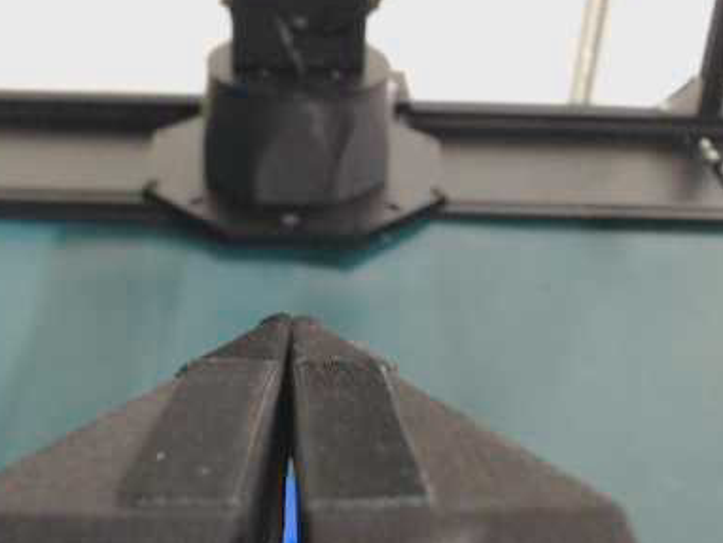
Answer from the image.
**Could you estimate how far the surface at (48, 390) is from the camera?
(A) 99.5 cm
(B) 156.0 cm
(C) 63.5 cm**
(C) 63.5 cm

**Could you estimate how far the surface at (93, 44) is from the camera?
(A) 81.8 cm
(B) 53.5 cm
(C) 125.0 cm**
(C) 125.0 cm

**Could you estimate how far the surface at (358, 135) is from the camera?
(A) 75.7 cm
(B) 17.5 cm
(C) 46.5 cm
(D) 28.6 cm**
(A) 75.7 cm

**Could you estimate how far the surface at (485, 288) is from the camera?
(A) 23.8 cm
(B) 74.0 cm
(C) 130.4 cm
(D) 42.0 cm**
(B) 74.0 cm

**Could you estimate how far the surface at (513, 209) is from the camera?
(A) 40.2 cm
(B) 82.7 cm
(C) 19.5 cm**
(B) 82.7 cm

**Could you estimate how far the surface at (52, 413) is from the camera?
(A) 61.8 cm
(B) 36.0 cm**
(A) 61.8 cm

